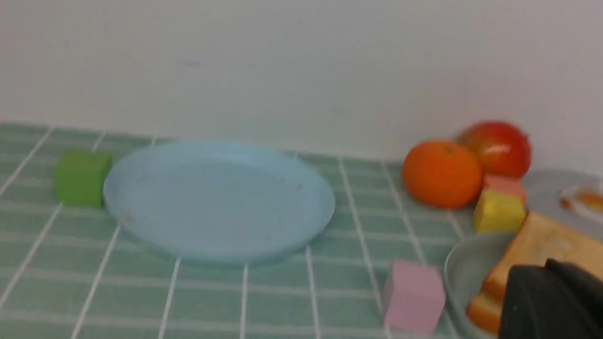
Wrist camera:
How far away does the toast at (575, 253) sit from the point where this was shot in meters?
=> About 0.396m.
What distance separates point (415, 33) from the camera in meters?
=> About 0.538m.
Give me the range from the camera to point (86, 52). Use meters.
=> About 0.539m.
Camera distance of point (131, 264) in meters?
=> About 0.382m.
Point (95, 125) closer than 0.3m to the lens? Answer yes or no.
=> No.
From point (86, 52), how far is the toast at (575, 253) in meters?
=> About 0.465m.
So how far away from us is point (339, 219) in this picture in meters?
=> About 0.479m.
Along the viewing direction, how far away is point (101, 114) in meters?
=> About 0.567m.
